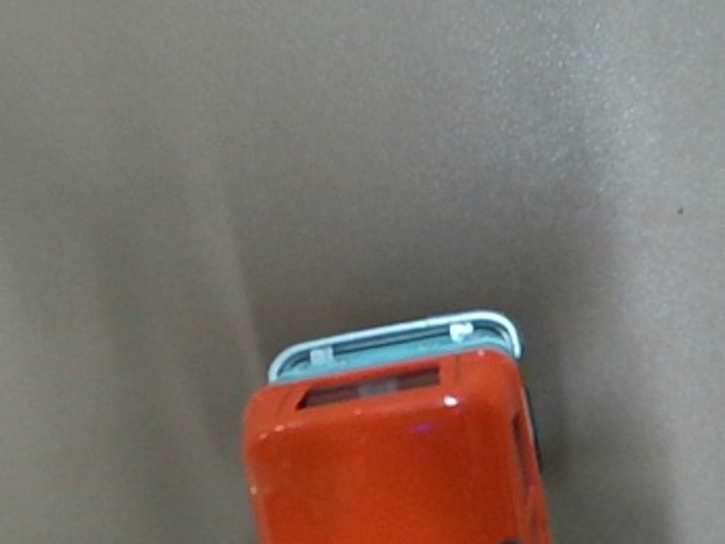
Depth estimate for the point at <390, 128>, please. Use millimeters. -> 168 millimeters
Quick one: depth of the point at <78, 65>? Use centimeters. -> 17.7 centimeters
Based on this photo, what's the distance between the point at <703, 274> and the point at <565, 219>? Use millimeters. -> 31 millimeters
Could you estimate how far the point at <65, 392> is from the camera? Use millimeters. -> 182 millimeters
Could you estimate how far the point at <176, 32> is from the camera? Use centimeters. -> 17.3 centimeters
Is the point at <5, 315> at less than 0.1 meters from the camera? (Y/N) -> N
